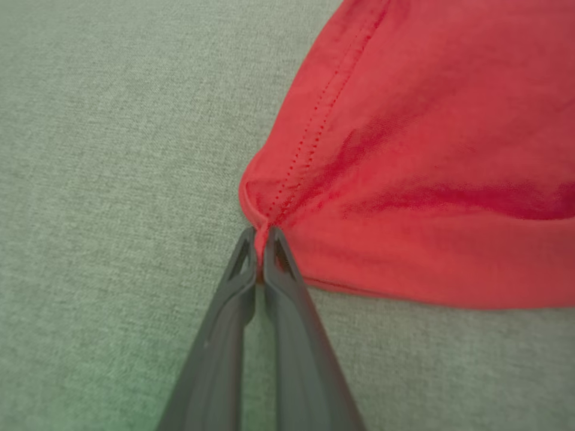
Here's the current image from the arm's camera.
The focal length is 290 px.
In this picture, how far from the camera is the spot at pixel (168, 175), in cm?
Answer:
I'd estimate 11.2 centimetres.
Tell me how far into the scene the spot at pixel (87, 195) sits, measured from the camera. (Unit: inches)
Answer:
Looks like 4.1 inches.
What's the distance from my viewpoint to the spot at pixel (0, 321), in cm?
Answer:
8.3 centimetres or so.
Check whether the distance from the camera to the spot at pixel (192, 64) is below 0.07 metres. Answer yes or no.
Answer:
no
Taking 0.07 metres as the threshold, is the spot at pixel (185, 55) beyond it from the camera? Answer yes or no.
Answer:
yes
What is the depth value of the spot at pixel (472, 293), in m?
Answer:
Maybe 0.100 metres.
